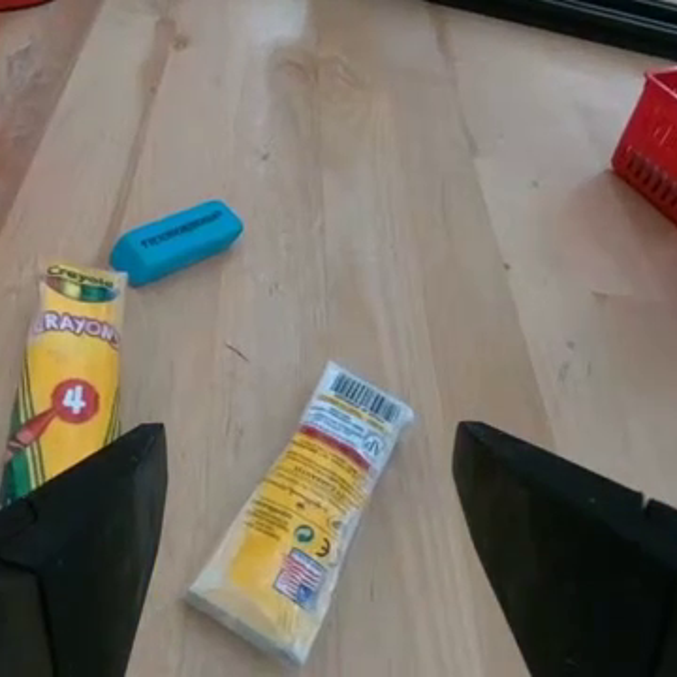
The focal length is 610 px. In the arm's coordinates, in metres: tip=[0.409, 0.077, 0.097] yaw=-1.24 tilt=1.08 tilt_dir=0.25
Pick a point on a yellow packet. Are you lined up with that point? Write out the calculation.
Yellow packet: pixel (305, 506)
Where the gripper would land if it went straight down: (244, 599)
Error right in the image ~ 0.017 m
Error up in the image ~ 0.027 m
Image right, in the arm's axes = (cos(yaw), sin(yaw)) = (cos(-1.24), sin(-1.24)) = (0.325, -0.946)
Image up, in the arm's axes = (-sin(yaw), cos(yaw)) = (0.946, 0.325)
Move = error right * image right + error up * image up = 0.017 * (0.325, -0.946) + 0.027 * (0.946, 0.325) = (0.031, -0.007) m
Goal = tip + move = (0.409, 0.077) + (0.031, -0.007) = (0.440, 0.070) m
Distance to move = sqrt(0.031**2 + (-0.007)**2) = 0.032 m
Lined up (within 0.02 m)? 0.032 >= 0.02, so no
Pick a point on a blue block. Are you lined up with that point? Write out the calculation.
Blue block: pixel (177, 239)
Where the gripper would land if it went straight down: (244, 599)
Error right in the image ~ -0.031 m
Error up in the image ~ 0.143 m
Image right, in the arm's axes = (cos(yaw), sin(yaw)) = (cos(-1.24), sin(-1.24)) = (0.325, -0.946)
Image up, in the arm's axes = (-sin(yaw), cos(yaw)) = (0.946, 0.325)
Move = error right * image right + error up * image up = -0.031 * (0.325, -0.946) + 0.143 * (0.946, 0.325) = (0.125, 0.076) m
Goal = tip + move = (0.409, 0.077) + (0.125, 0.076) = (0.534, 0.153) m
Distance to move = sqrt(0.125**2 + 0.076**2) = 0.146 m
Lined up (within 0.02 m)? 0.146 >= 0.02, so no
